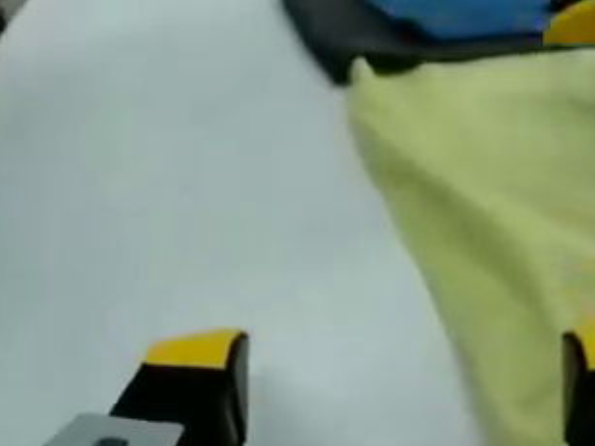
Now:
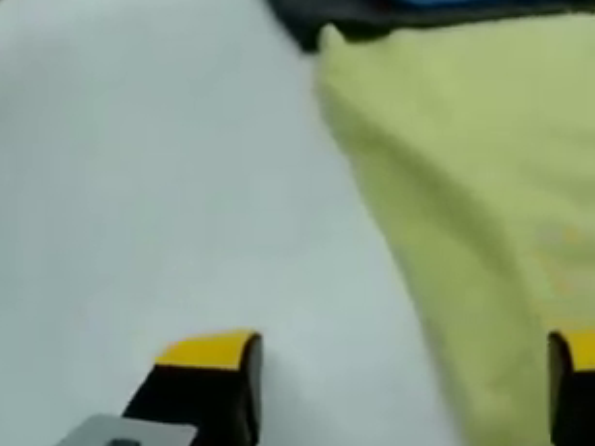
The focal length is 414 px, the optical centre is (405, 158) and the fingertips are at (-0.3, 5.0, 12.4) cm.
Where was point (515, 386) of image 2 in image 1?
[543, 406]
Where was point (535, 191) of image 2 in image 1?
[558, 221]
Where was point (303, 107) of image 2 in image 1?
[333, 139]
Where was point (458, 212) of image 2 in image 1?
[487, 244]
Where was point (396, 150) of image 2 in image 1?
[426, 183]
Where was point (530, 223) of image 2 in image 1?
[553, 253]
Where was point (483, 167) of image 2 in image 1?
[509, 200]
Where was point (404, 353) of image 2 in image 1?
[433, 373]
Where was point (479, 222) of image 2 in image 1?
[507, 253]
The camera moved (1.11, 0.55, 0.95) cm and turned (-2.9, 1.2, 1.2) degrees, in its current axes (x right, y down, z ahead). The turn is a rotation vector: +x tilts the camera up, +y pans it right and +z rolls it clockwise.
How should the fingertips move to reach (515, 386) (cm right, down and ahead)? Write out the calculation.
Same point in image 1: (543, 406)
Lens distortion: too large to triangulate
Estimated depth ≈ 12.9 cm
Right of the camera ≈ 3.9 cm
Down from the camera ≈ 8.2 cm
From the fingertips = (right, down, depth) - fingertips = (3.9, 8.2, 12.9) - (-0.3, 5.0, 12.4) = (4.2, 3.2, 0.5) cm
Would the fingertips close on that exact spot? no
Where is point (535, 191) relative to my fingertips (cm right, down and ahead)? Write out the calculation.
Same point in image 1: (558, 221)
Lens distortion: too large to triangulate
Estimated depth ≈ 18.9 cm
Right of the camera ≈ 6.2 cm
Down from the camera ≈ 1.6 cm
From the fingertips = (right, down, depth) - fingertips = (6.2, 1.6, 18.9) - (-0.3, 5.0, 12.4) = (6.5, -3.4, 6.5) cm
Would the fingertips close on that exact spot? no
